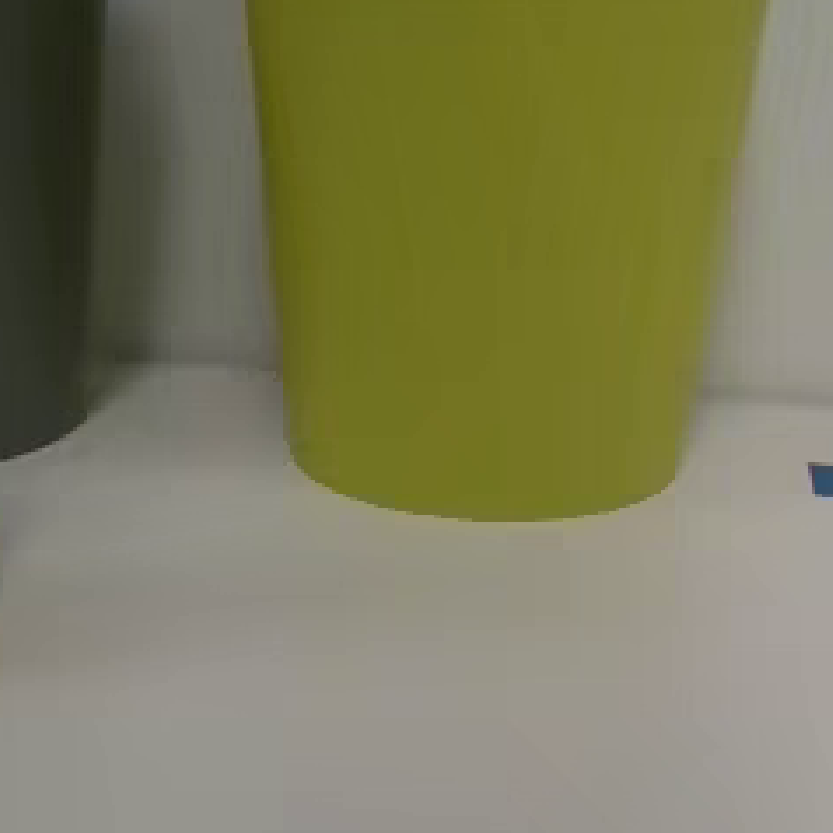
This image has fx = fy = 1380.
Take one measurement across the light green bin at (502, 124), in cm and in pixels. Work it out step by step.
Physical span ≈ 16.5 cm
Edges: (264, 161), (733, 161)
Apparent span = 733 − 264 = 469 px
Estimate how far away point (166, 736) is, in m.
0.346
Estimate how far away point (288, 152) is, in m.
0.472
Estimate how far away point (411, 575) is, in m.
0.444
